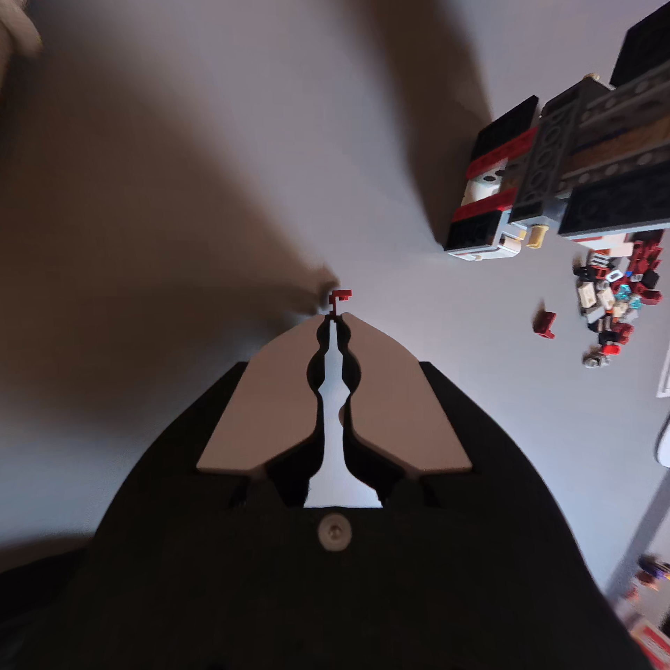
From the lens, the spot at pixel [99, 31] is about 10.2 centimetres away.
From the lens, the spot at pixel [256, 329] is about 14.1 centimetres away.
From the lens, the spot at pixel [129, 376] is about 12.8 centimetres away.
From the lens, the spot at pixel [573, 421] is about 23.2 centimetres away.
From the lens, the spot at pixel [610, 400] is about 24.1 centimetres away.
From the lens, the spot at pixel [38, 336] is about 11.5 centimetres away.
